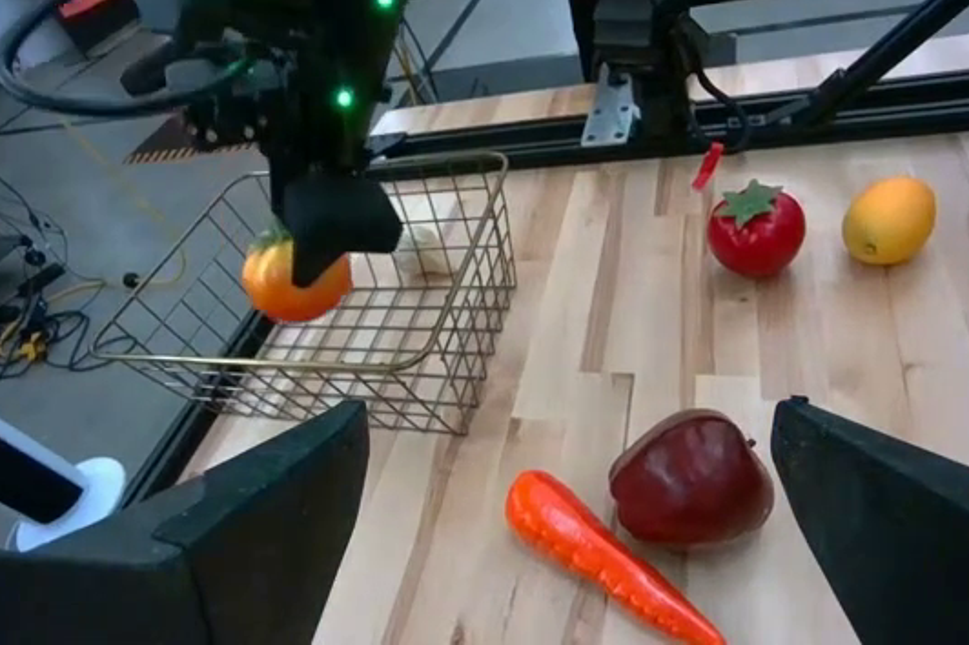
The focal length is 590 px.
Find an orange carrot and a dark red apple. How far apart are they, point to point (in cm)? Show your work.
Orange carrot: pixel (554, 520), depth ≈ 34.1 cm
Dark red apple: pixel (691, 489), depth ≈ 30.5 cm
Difference in the image plane ≈ 7.4 cm
Depth difference = 34.1 - 30.5 = 3.6 cm
Straight-line distance = sqrt(difference in the image plane^2 + depth difference^2) = sqrt(7.4^2 + 3.6^2) = 8.2 cm
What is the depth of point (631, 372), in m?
0.441
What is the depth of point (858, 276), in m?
0.450
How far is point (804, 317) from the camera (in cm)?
43.6
